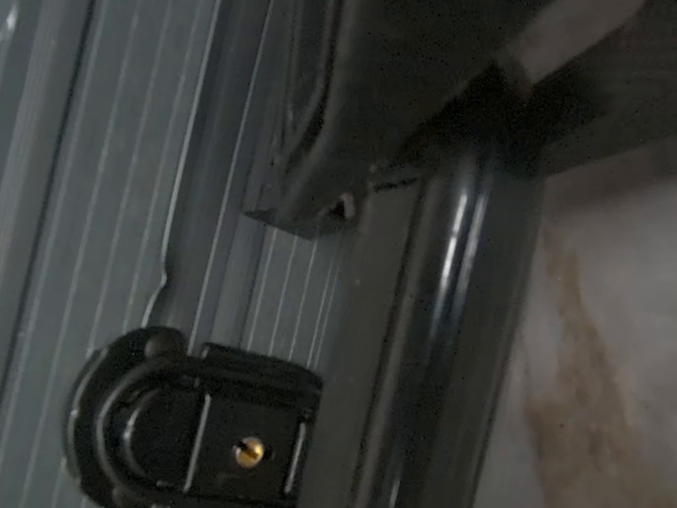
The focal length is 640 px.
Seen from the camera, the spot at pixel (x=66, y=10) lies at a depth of 0.11 m.
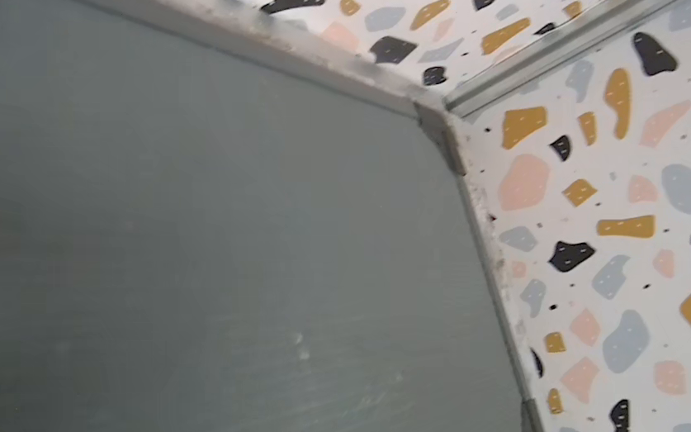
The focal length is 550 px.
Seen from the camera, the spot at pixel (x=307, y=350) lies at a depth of 0.18 m.
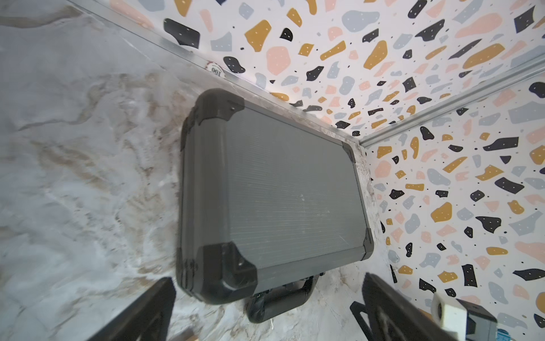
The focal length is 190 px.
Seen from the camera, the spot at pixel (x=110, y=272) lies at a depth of 0.20 m.
